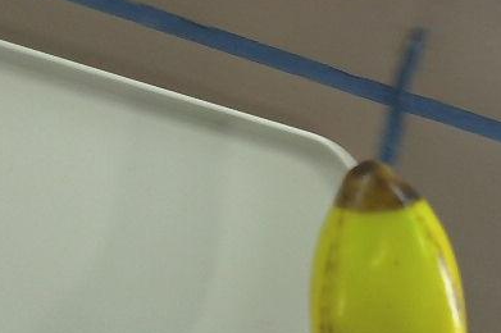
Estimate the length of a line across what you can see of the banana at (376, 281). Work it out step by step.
Actual size ≈ 3.9 cm
Edge pixels: (312, 281), (460, 281)
Size in the image = 460 - 312 = 148 px
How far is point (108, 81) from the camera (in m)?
0.278
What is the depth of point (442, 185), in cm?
30.7
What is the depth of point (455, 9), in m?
0.319
